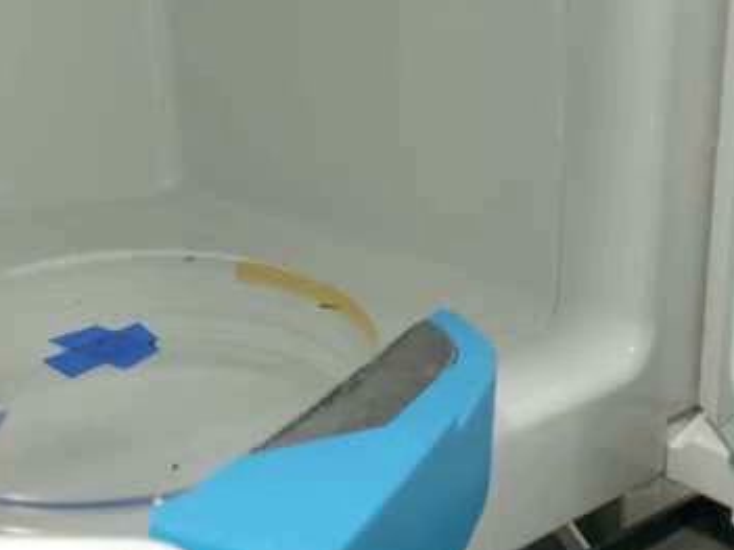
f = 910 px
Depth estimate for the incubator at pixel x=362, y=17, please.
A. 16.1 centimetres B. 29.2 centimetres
B.
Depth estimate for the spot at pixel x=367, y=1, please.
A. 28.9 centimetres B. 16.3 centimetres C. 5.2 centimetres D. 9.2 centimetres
A.
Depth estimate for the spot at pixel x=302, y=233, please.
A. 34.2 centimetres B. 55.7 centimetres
A.
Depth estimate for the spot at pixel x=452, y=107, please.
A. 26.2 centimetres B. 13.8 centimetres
A.
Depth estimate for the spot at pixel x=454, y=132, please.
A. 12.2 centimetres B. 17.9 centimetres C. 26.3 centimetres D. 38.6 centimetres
C.
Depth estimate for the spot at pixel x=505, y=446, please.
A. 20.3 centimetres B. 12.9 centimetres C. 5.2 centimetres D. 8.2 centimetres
A.
